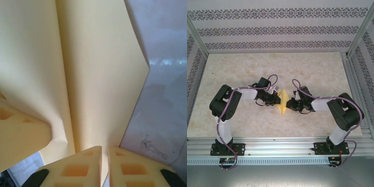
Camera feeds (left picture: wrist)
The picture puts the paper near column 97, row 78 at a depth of 3.3 in.
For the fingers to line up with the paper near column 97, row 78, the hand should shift 0.2 in left.
